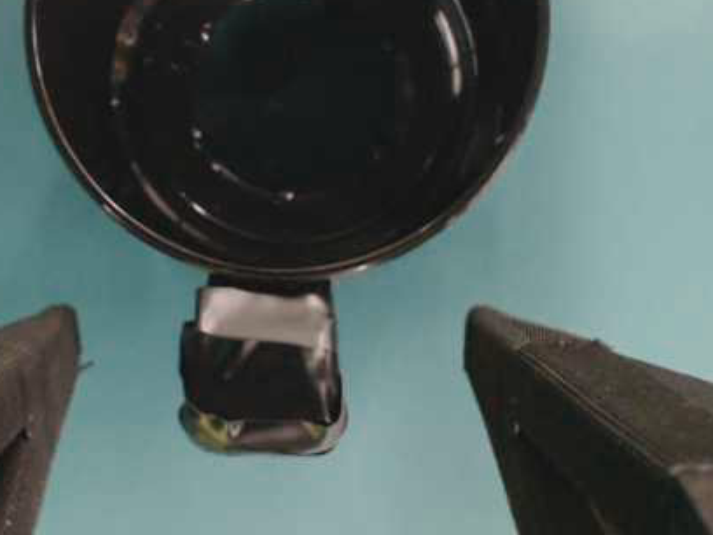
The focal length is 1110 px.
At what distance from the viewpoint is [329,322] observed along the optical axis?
0.15 metres

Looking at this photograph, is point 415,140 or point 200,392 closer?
point 200,392

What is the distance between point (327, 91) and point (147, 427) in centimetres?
6.9

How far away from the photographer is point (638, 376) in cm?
12.7

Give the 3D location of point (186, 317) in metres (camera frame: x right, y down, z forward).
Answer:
(-0.032, 0.009, 0.205)

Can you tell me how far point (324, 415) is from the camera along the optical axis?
0.481ft

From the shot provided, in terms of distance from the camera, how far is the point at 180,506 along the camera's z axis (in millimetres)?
202

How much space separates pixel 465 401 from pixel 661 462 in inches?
3.98

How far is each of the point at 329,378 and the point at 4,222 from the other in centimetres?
8.8

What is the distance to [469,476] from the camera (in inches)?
8.05

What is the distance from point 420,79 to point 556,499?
80 millimetres

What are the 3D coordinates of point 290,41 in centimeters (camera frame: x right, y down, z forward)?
(-1.2, -4.0, 19.5)

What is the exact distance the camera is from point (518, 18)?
163mm

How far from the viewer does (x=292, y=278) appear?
148 millimetres

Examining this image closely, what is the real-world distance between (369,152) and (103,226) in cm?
5.3

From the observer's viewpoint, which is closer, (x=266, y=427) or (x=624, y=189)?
(x=266, y=427)

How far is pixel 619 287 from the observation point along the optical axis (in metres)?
0.21

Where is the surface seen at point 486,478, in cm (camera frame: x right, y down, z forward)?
(2.4, 3.9, 20.5)

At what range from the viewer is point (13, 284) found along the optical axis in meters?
0.20

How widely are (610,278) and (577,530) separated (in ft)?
0.27
